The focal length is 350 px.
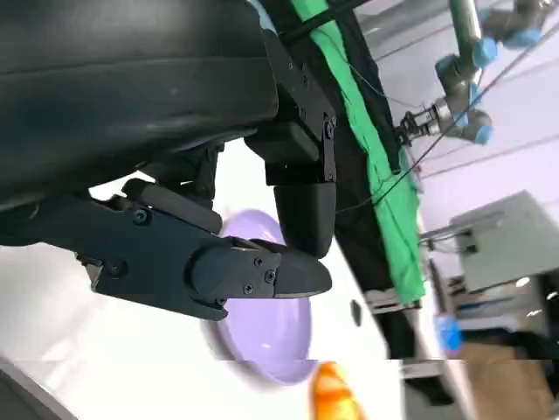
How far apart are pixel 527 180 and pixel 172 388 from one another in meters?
2.35

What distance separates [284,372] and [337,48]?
0.74m

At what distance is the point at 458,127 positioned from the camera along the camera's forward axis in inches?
51.10

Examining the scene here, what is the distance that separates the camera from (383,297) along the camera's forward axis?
1.00m

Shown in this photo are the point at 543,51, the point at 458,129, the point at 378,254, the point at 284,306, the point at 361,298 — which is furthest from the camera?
the point at 543,51

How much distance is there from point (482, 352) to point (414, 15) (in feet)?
5.01

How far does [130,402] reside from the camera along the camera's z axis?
0.24 meters

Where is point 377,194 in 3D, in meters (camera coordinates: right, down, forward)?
(0.241, -0.043, 0.888)

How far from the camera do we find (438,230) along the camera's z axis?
4.948 feet

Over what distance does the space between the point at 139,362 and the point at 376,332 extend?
70.5 centimetres

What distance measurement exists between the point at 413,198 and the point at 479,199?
91.3 centimetres

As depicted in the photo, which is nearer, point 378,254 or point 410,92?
point 378,254

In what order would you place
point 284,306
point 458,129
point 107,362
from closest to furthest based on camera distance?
point 107,362 → point 284,306 → point 458,129

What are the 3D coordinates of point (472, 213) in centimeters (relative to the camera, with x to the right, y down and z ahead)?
(85.0, 1.2, 154.7)

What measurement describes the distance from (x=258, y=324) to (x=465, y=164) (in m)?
2.08

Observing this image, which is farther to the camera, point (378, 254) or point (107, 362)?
point (378, 254)

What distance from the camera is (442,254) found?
2.25 m

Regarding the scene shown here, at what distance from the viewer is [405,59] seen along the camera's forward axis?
6.280 feet

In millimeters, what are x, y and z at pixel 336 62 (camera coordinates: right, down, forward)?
(123, -351, 807)

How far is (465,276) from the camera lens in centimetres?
130.7

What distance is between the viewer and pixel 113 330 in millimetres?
241

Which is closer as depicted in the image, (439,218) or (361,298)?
(361,298)

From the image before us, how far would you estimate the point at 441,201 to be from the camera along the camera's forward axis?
7.268 ft
